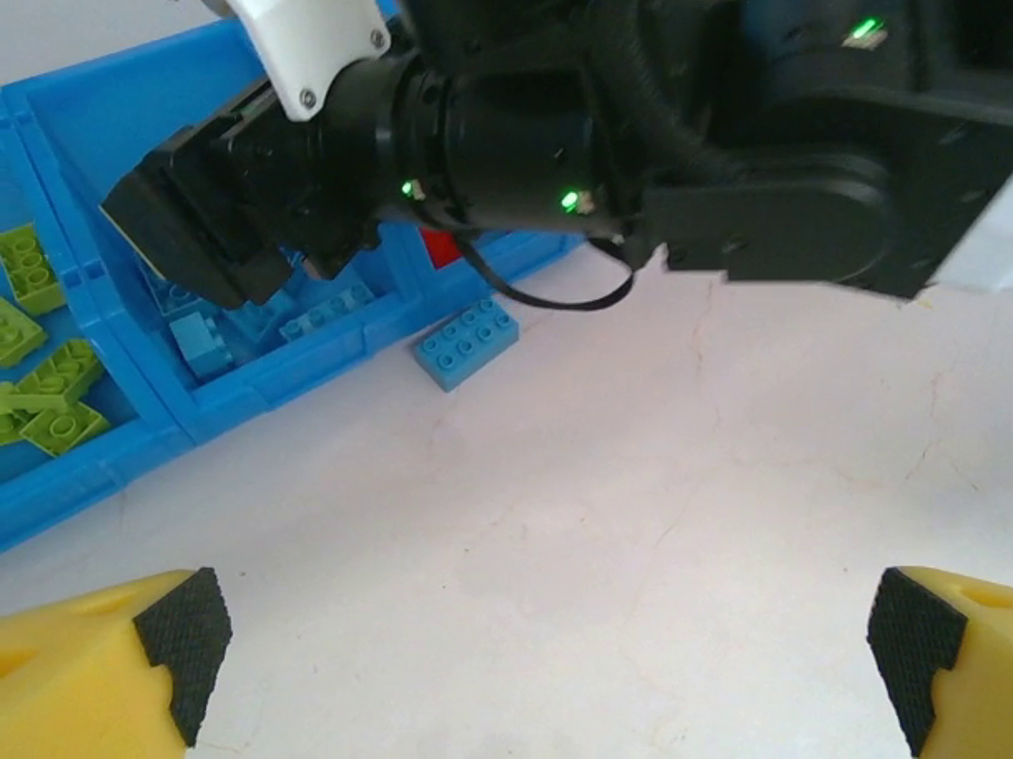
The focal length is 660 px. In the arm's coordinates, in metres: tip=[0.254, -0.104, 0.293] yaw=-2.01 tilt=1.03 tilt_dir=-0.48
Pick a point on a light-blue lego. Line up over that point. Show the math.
Light-blue lego: pixel (256, 322)
Spot straight below the gripper: (512, 734)
Offset right in the image ≈ -0.174 m
Offset up in the image ≈ 0.239 m
Image right, in the arm's axes = (cos(yaw), sin(yaw)) = (cos(-2.01), sin(-2.01)) = (-0.425, -0.905)
Image up, in the arm's axes = (-sin(yaw), cos(yaw)) = (0.905, -0.425)
Move = offset right × image right + offset up × image up = -0.174 × (-0.425, -0.905) + 0.239 × (0.905, -0.425) = (0.290, 0.056) m
Target = tip + move = (0.254, -0.104) + (0.290, 0.056) = (0.544, -0.048) m
Length of the move = √(0.290² + 0.056²) = 0.295 m
Lined up before moving (within 0.02 m)? 0.295 ≥ 0.02, so no
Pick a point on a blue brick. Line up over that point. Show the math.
Blue brick: pixel (483, 333)
Spot straight below the gripper: (512, 734)
Offset right in the image ≈ -0.022 m
Offset up in the image ≈ 0.226 m
Image right, in the arm's axes = (cos(yaw), sin(yaw)) = (cos(-2.01), sin(-2.01)) = (-0.425, -0.905)
Image up, in the arm's axes = (-sin(yaw), cos(yaw)) = (0.905, -0.425)
Move = offset right × image right + offset up × image up = -0.022 × (-0.425, -0.905) + 0.226 × (0.905, -0.425) = (0.214, -0.076) m
Target = tip + move = (0.254, -0.104) + (0.214, -0.076) = (0.468, -0.180) m
Length of the move = √(0.214² + (-0.076)²) = 0.227 m
Lined up before moving (within 0.02 m)? 0.227 ≥ 0.02, so no
